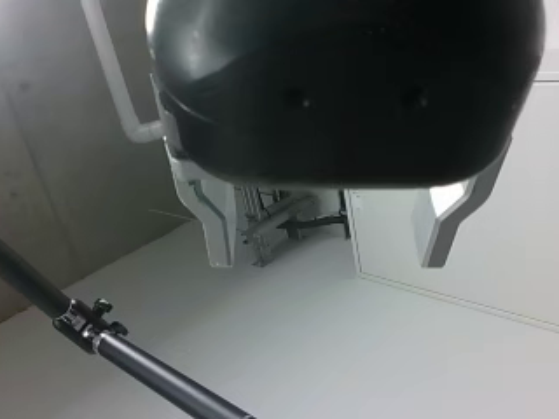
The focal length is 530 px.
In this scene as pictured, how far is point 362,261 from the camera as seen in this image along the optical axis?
1839mm

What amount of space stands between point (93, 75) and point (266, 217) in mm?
945

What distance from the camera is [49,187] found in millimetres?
2178

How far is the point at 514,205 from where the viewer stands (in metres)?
1.375

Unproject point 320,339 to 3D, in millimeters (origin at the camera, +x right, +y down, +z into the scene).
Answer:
(125, 397, 1609)

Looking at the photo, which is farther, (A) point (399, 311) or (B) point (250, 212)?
(B) point (250, 212)

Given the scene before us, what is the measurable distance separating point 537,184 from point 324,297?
2.572 feet

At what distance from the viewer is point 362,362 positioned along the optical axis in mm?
1481

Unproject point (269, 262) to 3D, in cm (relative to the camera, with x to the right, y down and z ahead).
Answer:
(-3.8, 21.3, 211.1)

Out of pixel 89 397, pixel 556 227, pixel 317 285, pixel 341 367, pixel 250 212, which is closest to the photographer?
pixel 556 227

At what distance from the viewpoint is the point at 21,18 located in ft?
6.610

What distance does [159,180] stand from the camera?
2528mm

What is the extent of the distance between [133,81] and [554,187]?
172.1 centimetres

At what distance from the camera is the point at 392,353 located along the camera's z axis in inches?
58.50

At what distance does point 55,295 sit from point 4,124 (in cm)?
164.8

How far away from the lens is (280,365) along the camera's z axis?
1537 millimetres

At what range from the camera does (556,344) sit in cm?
139.1

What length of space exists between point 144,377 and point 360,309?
1203 mm

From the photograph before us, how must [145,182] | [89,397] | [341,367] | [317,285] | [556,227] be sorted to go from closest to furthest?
[556,227]
[341,367]
[89,397]
[317,285]
[145,182]

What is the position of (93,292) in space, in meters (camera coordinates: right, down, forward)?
(-0.759, 0.339, 2.175)

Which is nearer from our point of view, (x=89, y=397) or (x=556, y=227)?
(x=556, y=227)

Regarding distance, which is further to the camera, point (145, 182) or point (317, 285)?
point (145, 182)

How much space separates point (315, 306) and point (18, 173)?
1.266 meters
